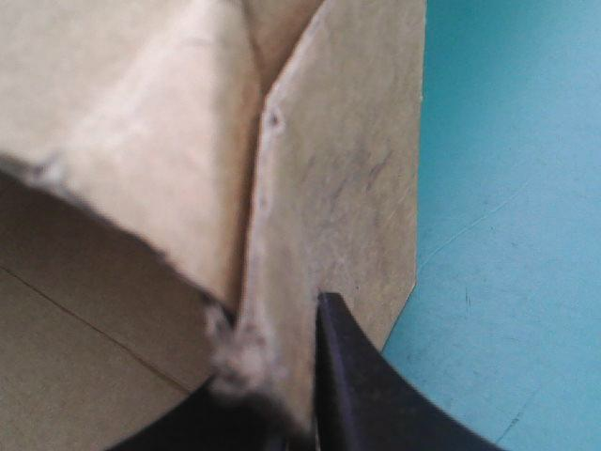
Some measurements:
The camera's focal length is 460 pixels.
[request] how far away is the spot at pixel (73, 368) from the camera in this shot
[reply] That's 0.236 m.
[request] Is the spot at pixel (461, 375) out past 0.1 m from the camera? (Y/N)
[reply] Y
[request] What's the camera's distance to the spot at pixel (292, 291)?
[reply] The camera is 0.090 m from the spot at pixel (292, 291).
[request] How far do you reckon the spot at pixel (408, 350) is from the spot at pixel (73, 368)?
[reply] Close to 0.166 m.
[request] Say whether the spot at pixel (446, 263) is located less than 0.51 m from the camera that shot this. (Y/N)
[reply] Y
[request] the depth at the spot at pixel (405, 353)?
[reply] About 0.216 m from the camera.
[request] How far into the scene is the spot at pixel (96, 432), counting from the camera?
[reply] About 0.222 m.
